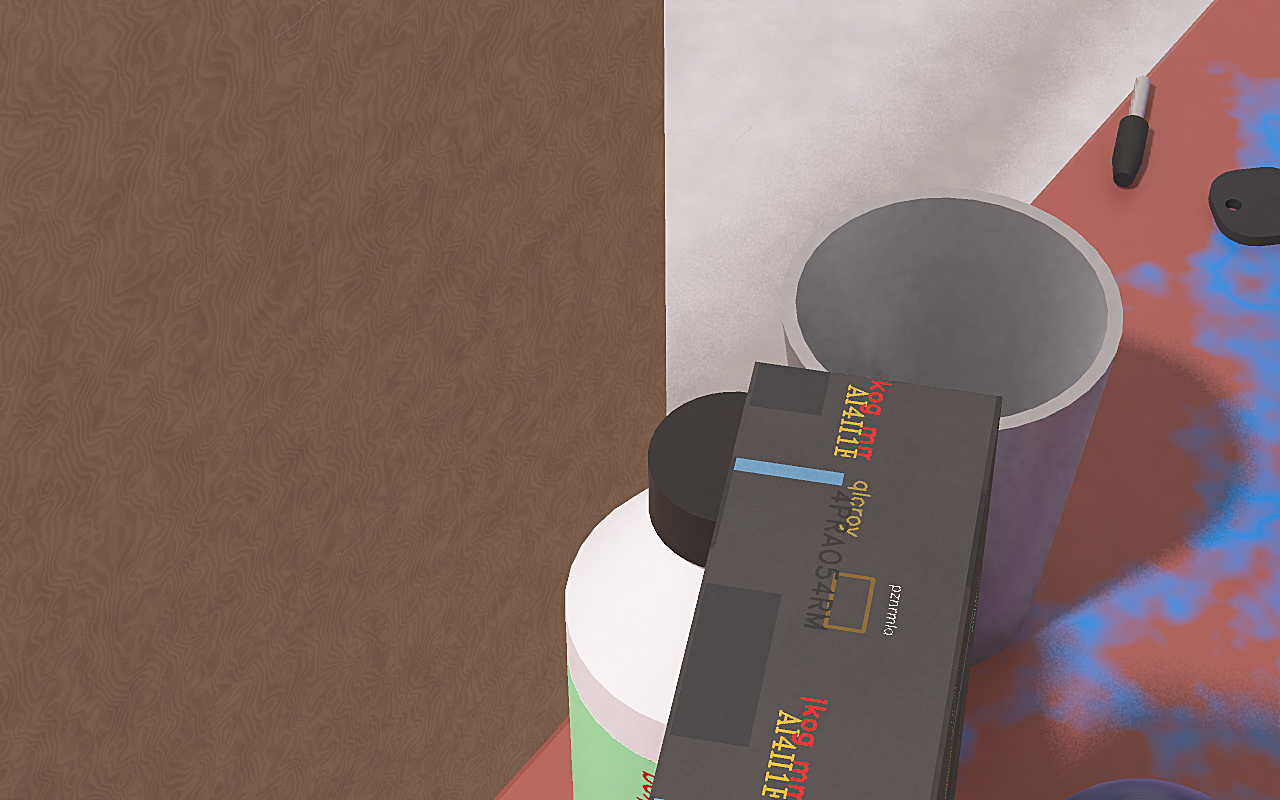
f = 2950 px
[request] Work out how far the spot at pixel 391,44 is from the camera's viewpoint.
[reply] 1.014 metres
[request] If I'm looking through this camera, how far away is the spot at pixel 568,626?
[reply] 0.530 metres
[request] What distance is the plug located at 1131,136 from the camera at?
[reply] 0.735 metres
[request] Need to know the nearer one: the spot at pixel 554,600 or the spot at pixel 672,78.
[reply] the spot at pixel 554,600
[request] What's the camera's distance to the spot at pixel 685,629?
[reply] 0.510 metres
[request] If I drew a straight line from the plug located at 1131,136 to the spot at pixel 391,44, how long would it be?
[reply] 0.352 metres
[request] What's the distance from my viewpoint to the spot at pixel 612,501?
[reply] 1.342 metres
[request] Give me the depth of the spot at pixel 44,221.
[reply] 0.893 metres
